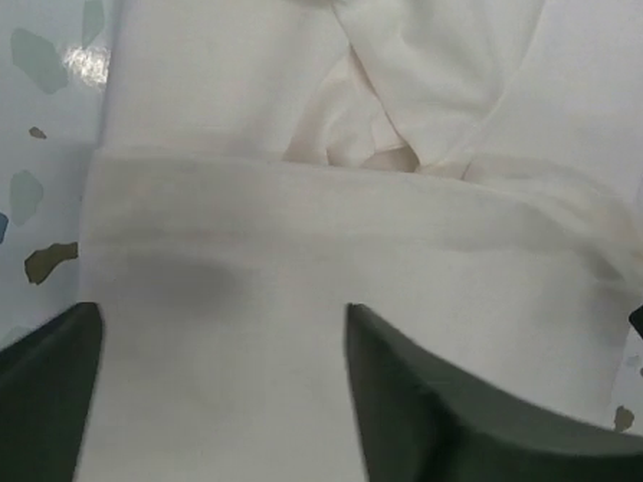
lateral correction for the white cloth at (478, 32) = right
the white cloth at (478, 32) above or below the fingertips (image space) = above
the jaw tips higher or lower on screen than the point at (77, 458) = higher
